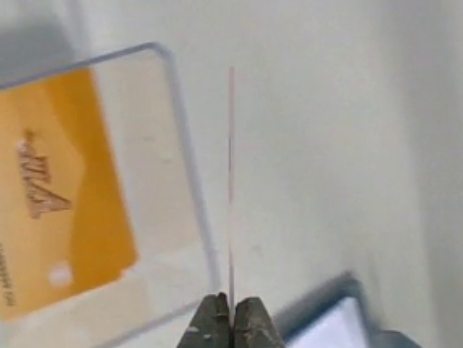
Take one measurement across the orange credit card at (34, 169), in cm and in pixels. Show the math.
Actual size ≈ 8.2 cm
Edge pixels: (11, 89), (72, 294)
Size in the image = sqrt((72 - 11)^2 + (294 - 89)^2) = 214 px
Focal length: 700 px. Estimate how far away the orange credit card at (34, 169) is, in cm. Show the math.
Depth = focal length * actual size / size in the image = 700 * 8.2 / 214 = 26.8 cm
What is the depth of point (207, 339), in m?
0.116
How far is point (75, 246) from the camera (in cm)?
27.5
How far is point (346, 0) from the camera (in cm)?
36.4
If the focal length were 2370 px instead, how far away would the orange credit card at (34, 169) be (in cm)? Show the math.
Depth = focal length * actual size / size in the image = 2370 * 8.2 / 214 = 90.8 cm
